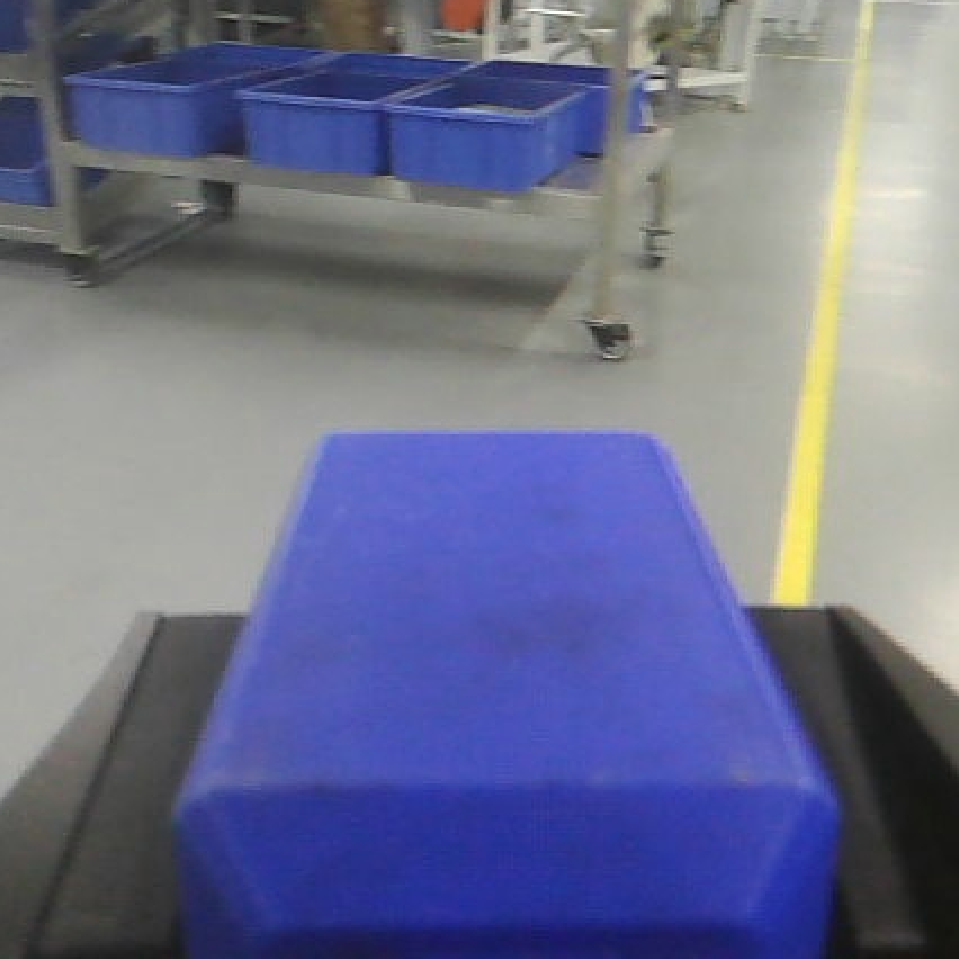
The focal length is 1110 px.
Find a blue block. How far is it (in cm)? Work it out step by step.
Position in the image: (503, 732)
Opposite edges: (219, 696), (786, 696)
Size in the image = 786 − 219 = 567 px
True size ≈ 4.1 cm
Depth = focal length × true size ÷ size in the image = 1110 × 4.1 ÷ 567 = 8.0 cm
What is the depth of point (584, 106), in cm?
263.0
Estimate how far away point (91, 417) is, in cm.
222.0
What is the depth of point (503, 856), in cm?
7.1
